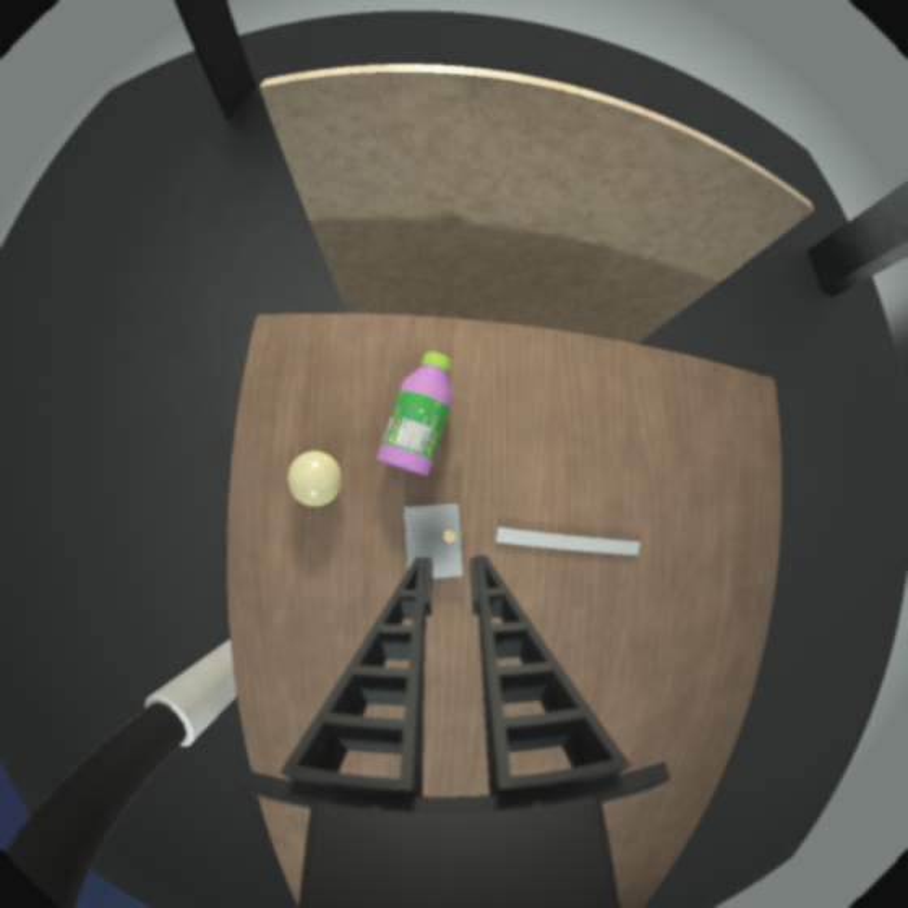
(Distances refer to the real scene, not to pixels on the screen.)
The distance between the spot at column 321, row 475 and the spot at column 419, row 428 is 4.2 inches.
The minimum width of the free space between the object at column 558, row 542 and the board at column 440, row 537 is 1.6 inches.
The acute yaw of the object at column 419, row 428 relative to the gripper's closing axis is 72 degrees.
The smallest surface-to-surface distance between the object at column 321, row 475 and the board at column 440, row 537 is 2.7 inches.
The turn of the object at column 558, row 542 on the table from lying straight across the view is 8 degrees.
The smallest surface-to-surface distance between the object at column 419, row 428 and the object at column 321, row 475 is 1.6 inches.
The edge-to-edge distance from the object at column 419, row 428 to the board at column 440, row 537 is 1.3 inches.
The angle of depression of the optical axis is 83 degrees.
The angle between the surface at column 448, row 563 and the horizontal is 0 degrees.
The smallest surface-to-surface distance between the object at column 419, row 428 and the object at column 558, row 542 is 3.8 inches.
